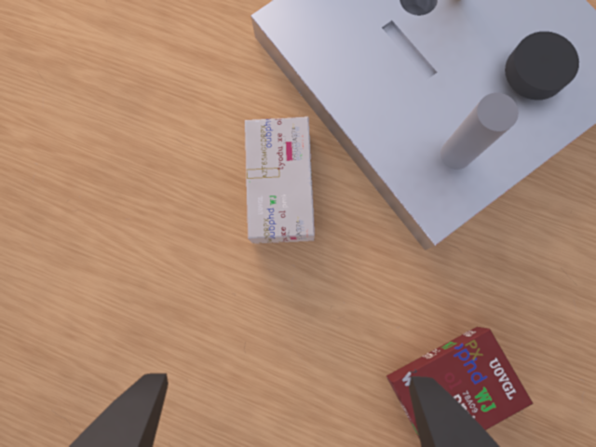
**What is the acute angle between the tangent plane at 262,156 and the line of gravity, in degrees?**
90°

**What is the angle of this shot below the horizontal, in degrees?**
80°

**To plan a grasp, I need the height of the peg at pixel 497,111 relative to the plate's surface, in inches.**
3 in

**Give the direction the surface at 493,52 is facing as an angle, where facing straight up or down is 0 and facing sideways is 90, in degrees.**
0°

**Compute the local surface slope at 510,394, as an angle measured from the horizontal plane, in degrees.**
0°

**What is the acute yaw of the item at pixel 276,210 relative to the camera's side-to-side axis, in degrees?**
87°

